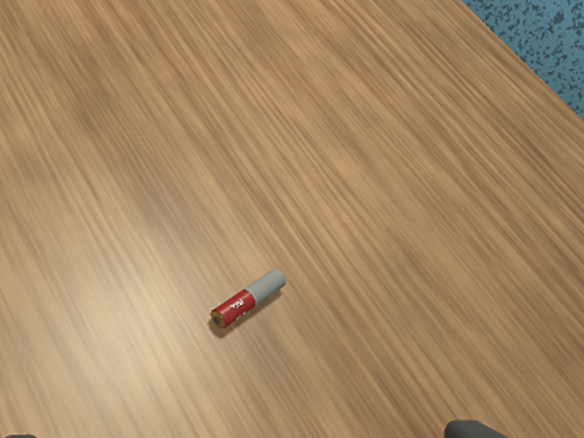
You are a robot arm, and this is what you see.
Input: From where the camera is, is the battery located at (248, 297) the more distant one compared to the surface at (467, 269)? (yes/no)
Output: No.
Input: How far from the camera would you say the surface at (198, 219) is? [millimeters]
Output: 378
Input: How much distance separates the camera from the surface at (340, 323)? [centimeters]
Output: 36.9
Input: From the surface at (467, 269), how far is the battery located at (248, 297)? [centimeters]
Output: 14.7
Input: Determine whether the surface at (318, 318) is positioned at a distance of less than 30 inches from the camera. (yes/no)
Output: Yes.
